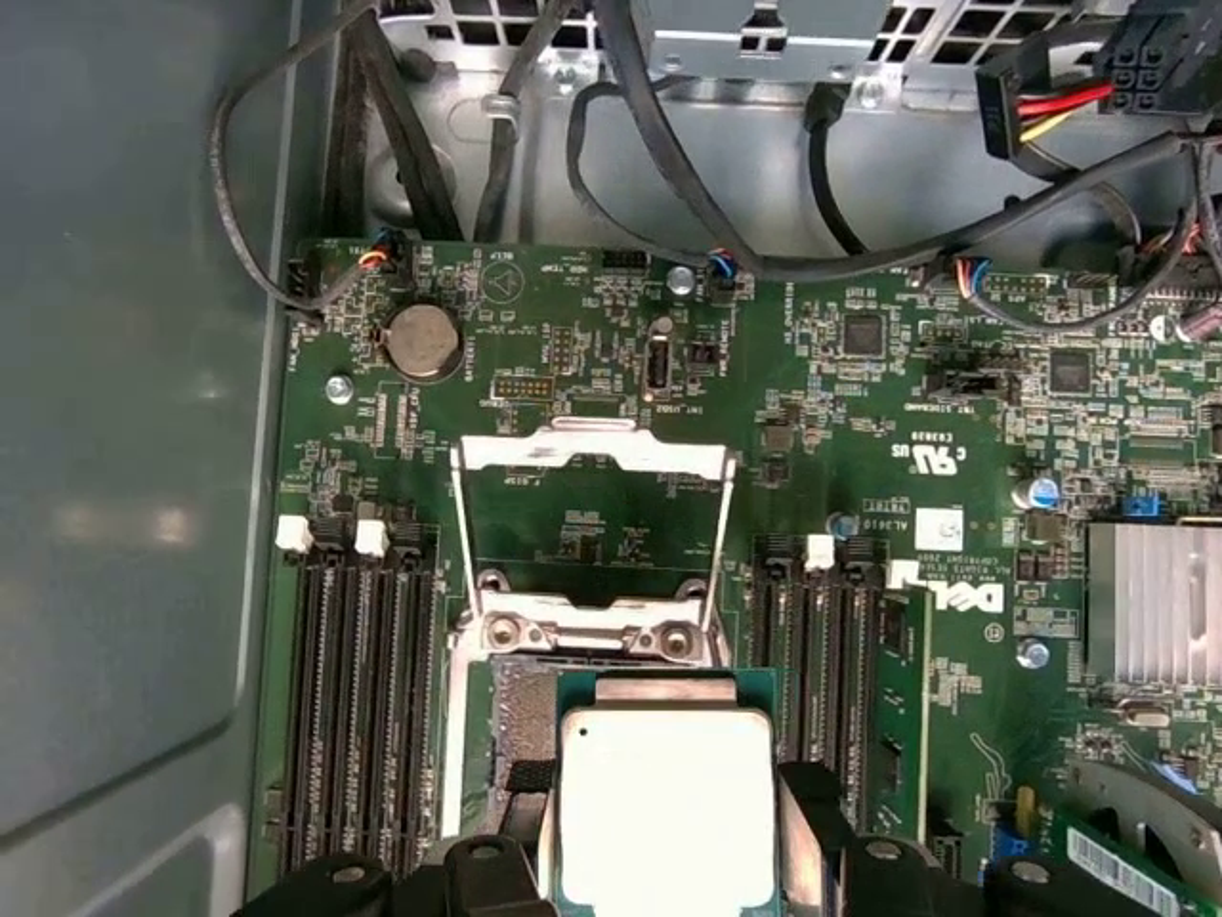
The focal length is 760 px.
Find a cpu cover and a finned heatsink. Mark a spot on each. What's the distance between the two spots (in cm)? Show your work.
Cpu cover: at (590, 449), depth ≈ 20.6 cm
Finned heatsink: at (1156, 602), depth ≈ 19.3 cm
Difference across the image ≈ 15.2 cm
Depth difference = 20.6 - 19.3 = 1.3 cm
Straight-line distance = sqrt(difference across the image^2 + depth difference^2) = sqrt(15.2^2 + 1.3^2) = 15.3 cm
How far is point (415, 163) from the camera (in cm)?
22.5
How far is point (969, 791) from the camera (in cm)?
20.2
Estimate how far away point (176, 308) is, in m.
0.165
